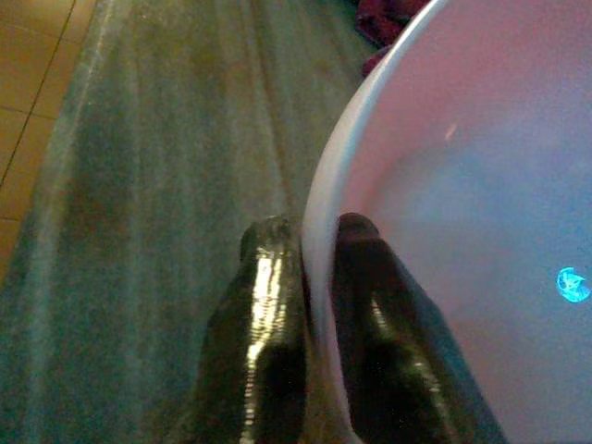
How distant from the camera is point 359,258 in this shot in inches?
2.84

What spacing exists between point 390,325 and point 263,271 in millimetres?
24

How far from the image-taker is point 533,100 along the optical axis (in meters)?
0.125

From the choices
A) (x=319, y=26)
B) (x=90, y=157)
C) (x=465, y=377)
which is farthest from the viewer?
(x=319, y=26)

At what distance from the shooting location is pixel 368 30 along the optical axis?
8.37 inches

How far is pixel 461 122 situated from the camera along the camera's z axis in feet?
0.397

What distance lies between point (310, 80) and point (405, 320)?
137mm

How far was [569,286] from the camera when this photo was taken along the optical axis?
5.27 inches

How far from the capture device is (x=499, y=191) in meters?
0.128

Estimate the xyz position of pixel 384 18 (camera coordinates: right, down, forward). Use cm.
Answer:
(5.1, -11.4, 21.4)

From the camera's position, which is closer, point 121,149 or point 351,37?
point 121,149

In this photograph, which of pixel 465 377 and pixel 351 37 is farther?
pixel 351 37

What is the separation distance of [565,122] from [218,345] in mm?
138

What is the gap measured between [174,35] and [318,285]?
13.0 centimetres

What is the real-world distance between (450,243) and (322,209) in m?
0.066

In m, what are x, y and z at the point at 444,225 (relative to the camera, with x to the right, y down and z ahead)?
(0.049, 0.003, 0.123)

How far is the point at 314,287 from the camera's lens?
0.075 meters

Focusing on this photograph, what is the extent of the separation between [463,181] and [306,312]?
0.258 feet

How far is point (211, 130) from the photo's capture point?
136 mm

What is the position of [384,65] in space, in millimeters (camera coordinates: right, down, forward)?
(17, -29, 73)

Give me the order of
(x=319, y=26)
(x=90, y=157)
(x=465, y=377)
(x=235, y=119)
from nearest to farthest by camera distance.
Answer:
(x=465, y=377) < (x=90, y=157) < (x=235, y=119) < (x=319, y=26)

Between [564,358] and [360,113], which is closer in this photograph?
[360,113]

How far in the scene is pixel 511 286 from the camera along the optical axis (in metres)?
0.130
